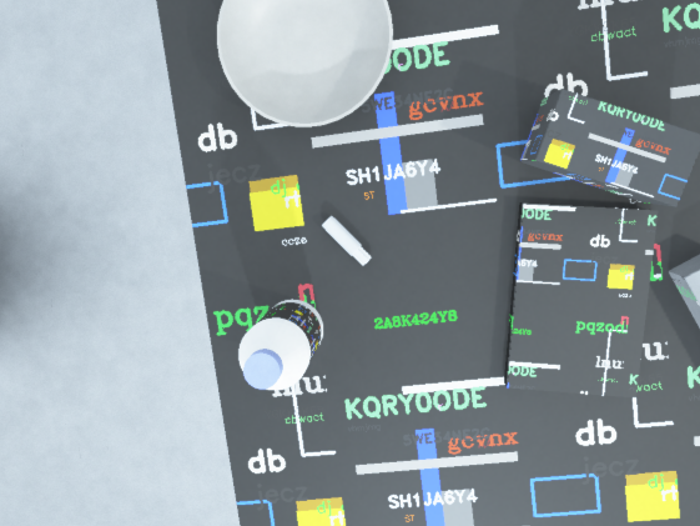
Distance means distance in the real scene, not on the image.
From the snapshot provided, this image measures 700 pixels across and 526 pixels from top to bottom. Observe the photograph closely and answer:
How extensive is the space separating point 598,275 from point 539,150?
14.8 cm

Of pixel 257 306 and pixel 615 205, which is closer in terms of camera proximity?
pixel 615 205

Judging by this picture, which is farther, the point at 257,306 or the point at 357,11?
the point at 257,306

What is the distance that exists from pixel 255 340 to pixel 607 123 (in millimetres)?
343

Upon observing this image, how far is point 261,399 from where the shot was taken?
670mm

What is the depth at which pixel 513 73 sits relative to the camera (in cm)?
60.2

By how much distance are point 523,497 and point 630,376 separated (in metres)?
0.166

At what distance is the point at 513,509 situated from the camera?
66.1 cm

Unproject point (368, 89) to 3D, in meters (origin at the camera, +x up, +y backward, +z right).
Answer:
(0.159, -0.586, 0.017)

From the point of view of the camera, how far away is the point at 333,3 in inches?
23.81

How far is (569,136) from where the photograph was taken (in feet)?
1.736

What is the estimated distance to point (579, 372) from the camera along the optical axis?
2.028ft

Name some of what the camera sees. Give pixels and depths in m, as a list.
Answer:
- bottle (281, 345): 0.537 m
- book (579, 299): 0.609 m
- box (612, 148): 0.527 m
- plug (346, 240): 0.626 m

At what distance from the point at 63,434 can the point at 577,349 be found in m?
1.369

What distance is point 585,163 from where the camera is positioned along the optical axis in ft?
1.741

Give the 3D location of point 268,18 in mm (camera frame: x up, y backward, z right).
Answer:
(233, -612, -77)

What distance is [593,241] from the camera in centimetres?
60.0
